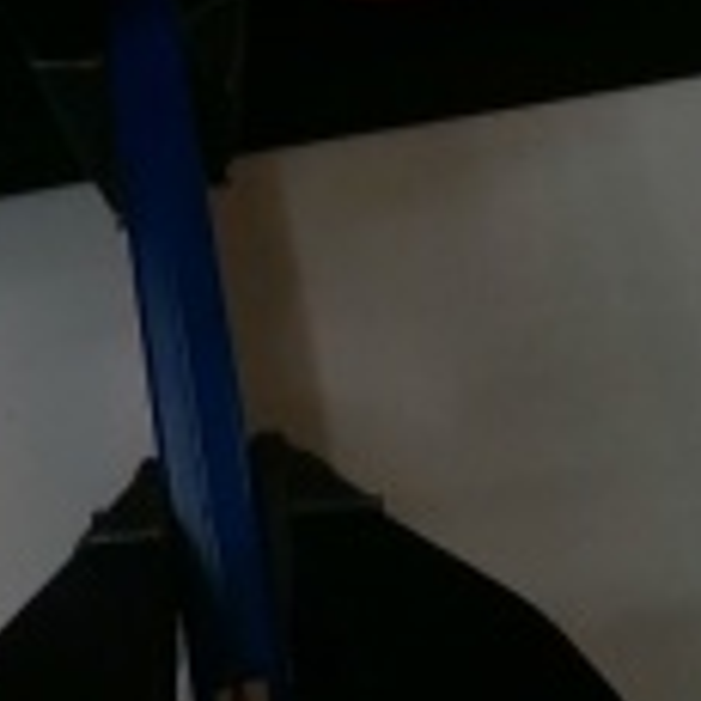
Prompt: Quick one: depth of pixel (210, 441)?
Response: Its depth is about 12.4 centimetres.

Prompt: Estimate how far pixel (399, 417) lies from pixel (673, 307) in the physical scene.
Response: Roughly 5.2 centimetres.

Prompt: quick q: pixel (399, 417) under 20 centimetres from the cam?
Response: yes

